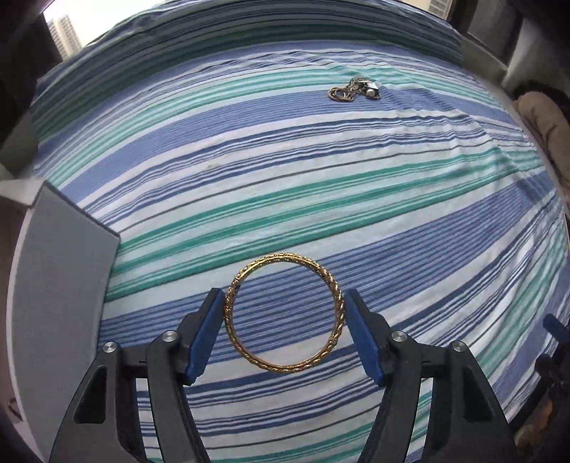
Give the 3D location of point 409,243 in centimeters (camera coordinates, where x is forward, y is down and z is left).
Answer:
(16.1, 0.7, -10.5)

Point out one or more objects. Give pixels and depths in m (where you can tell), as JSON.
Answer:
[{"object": "gold twisted bangle", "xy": [337, 296]}, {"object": "grey box", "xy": [57, 285]}, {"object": "square pendant", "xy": [372, 87], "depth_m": 0.230}]

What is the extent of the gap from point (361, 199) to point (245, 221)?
0.317 feet

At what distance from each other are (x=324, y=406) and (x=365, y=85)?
35.1 cm

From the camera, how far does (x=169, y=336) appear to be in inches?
2.57

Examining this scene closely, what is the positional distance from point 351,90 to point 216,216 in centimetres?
23.0

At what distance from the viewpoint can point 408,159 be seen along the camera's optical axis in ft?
0.632

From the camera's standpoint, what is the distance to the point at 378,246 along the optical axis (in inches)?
6.30

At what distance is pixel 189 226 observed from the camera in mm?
167

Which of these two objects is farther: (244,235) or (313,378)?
(244,235)

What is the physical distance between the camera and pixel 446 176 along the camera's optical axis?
186mm

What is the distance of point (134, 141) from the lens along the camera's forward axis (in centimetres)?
20.8

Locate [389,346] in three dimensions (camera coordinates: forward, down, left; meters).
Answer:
(0.063, 0.039, -0.037)

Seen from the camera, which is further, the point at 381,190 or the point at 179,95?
the point at 179,95

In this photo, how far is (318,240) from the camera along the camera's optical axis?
0.534 ft

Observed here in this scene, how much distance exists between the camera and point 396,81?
0.829ft

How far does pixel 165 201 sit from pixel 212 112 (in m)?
0.122

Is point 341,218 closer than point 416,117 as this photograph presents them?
Yes
